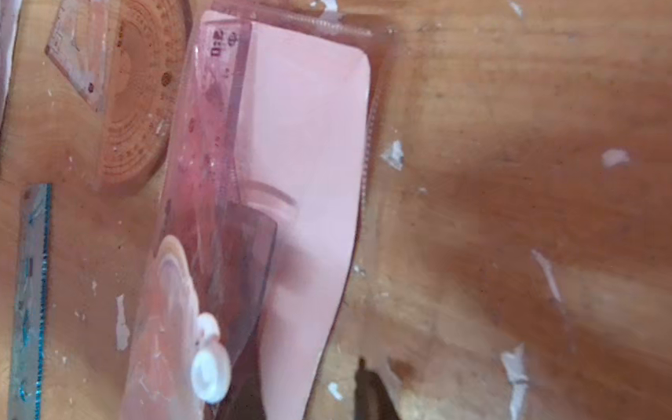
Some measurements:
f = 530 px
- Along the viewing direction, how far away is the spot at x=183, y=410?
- About 7.6in.
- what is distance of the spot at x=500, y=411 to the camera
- About 5.0in.
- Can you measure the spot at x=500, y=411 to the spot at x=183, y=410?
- About 4.4in.
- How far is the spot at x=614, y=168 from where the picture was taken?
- About 4.3in.
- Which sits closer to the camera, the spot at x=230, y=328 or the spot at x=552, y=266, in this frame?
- The spot at x=552, y=266.
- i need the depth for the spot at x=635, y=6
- About 4.1in.
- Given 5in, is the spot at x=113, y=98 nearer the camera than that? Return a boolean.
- False
